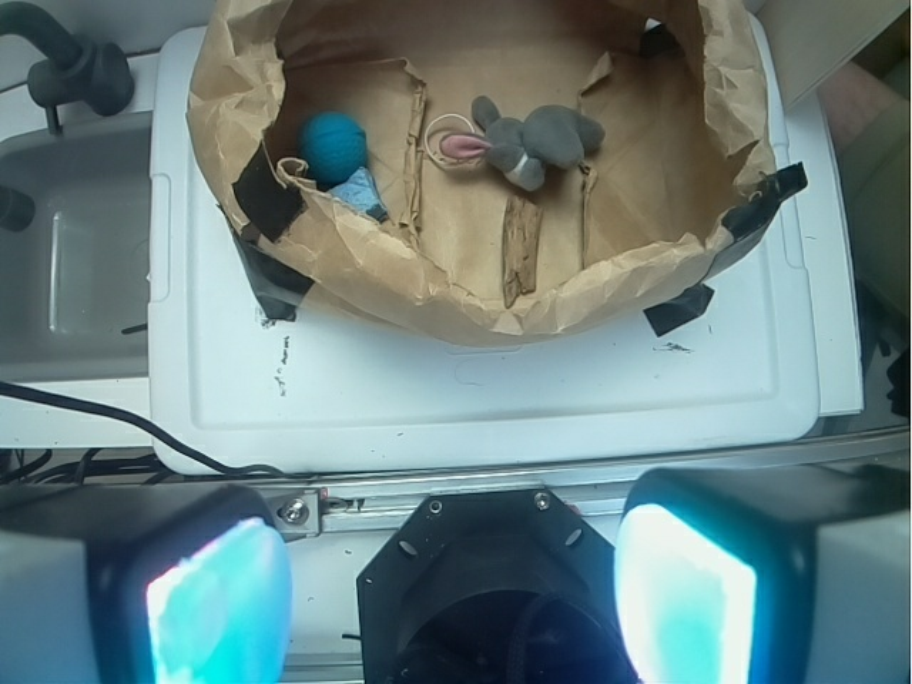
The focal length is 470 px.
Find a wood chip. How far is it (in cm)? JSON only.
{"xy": [520, 241], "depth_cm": 27.0}
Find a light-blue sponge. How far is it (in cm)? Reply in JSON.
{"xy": [356, 190], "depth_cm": 26.6}
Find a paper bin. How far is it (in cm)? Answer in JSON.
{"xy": [469, 308], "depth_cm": 17.1}
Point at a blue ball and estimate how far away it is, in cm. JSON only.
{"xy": [332, 144], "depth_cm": 25.3}
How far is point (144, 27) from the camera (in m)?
0.29
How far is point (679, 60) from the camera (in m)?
0.27
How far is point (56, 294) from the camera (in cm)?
36.1
